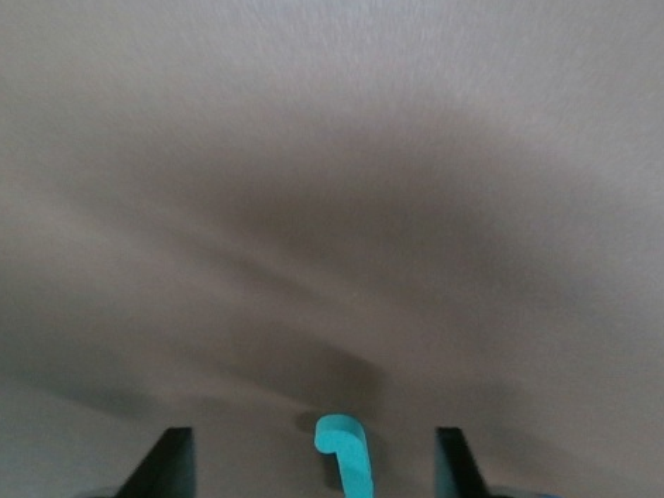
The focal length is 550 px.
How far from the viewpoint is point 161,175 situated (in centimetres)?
15.3

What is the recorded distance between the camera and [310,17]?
0.139 m

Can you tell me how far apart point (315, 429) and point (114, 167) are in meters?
0.100

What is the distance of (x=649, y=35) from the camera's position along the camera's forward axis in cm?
13.7

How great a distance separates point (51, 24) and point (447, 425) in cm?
16.2

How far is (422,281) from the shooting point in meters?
0.159

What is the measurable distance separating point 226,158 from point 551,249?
0.096 meters

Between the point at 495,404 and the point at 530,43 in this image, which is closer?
the point at 530,43

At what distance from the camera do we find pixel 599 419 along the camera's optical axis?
17.1 centimetres

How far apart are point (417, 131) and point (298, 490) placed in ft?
0.404

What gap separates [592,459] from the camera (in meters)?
0.175

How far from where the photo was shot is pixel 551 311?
6.32 inches

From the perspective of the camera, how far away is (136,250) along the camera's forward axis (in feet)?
0.525

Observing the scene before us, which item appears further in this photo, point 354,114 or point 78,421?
point 78,421

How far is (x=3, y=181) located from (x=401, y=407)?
0.441 feet

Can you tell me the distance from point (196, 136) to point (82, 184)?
36 millimetres

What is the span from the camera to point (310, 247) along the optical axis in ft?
0.517

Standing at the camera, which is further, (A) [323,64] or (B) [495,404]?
(B) [495,404]

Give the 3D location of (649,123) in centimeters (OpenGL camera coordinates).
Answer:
(8.5, 3.4, -14.3)

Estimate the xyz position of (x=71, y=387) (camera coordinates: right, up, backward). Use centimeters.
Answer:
(-8.2, -4.4, -17.5)

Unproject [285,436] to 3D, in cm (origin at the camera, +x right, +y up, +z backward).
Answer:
(-1.5, -6.1, -17.7)
